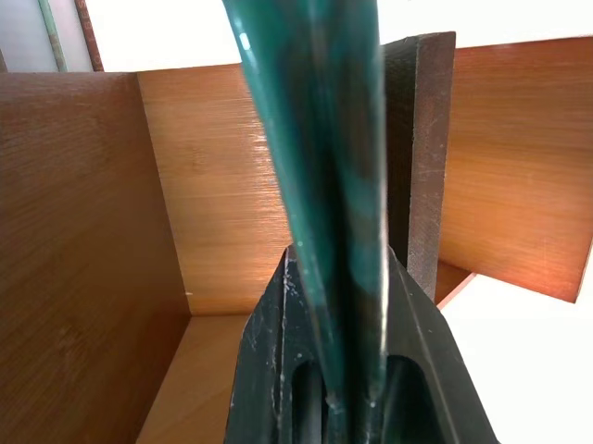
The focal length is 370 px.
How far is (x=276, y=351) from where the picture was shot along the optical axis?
62 mm

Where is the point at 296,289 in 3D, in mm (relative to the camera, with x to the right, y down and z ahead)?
(0, 13, 73)

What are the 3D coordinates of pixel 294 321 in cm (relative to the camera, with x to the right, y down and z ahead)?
(0.0, 1.8, 6.7)

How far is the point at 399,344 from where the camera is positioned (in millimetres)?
62

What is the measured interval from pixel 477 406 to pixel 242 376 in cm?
3.7

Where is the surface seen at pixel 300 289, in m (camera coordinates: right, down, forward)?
(0.001, 0.013, 0.073)

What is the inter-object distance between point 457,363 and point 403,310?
0.013 meters

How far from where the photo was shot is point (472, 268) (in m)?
0.294

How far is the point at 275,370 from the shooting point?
59mm

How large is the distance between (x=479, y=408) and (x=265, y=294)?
41 mm

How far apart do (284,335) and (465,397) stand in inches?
1.20

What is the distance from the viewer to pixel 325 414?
0.208ft

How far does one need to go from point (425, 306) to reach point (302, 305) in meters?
0.024

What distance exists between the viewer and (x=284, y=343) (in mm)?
63

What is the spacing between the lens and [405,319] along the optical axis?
6.7 cm

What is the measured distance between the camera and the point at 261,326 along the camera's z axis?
6.7 cm

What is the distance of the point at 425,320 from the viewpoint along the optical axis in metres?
0.068
